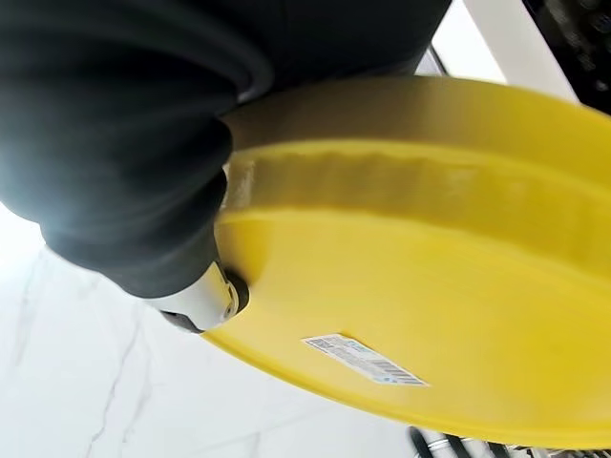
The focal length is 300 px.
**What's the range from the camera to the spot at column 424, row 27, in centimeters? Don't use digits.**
Six centimetres.

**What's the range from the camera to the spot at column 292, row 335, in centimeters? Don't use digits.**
Sixteen centimetres.

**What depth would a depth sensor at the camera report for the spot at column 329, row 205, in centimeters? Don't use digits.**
Six centimetres.

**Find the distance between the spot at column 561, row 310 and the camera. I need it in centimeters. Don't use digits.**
Nine centimetres.

